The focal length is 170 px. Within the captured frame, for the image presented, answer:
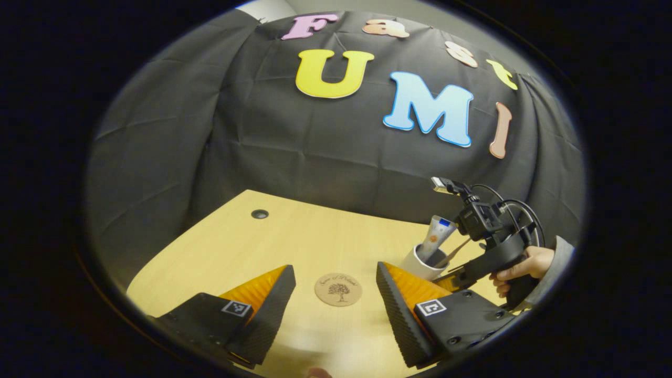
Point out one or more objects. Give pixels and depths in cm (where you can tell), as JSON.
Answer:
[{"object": "cup", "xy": [421, 265]}, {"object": "light wooden desktop", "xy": [294, 231], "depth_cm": 50.2}]

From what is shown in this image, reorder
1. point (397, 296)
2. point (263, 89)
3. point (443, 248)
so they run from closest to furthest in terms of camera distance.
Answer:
point (397, 296)
point (443, 248)
point (263, 89)

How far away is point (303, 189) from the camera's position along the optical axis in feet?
2.597

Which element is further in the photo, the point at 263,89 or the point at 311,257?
the point at 263,89

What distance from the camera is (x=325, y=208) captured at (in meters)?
0.700

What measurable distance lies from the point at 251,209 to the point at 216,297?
1.821 ft

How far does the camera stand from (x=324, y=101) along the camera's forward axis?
0.658 m

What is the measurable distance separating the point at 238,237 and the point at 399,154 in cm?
70.9

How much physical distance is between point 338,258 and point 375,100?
72.2 centimetres

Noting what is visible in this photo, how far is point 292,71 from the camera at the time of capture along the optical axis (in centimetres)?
61.5

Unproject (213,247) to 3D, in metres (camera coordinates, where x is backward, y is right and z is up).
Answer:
(-0.334, -0.322, -0.160)

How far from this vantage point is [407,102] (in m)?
0.604

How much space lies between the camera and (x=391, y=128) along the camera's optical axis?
0.658 metres

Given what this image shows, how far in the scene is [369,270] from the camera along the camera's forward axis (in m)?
0.397

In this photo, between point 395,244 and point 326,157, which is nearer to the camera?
point 395,244

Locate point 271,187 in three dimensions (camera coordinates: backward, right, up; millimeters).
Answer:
(-810, -334, 39)

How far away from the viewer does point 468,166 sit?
64.6 centimetres

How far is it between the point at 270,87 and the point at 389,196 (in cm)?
86.6
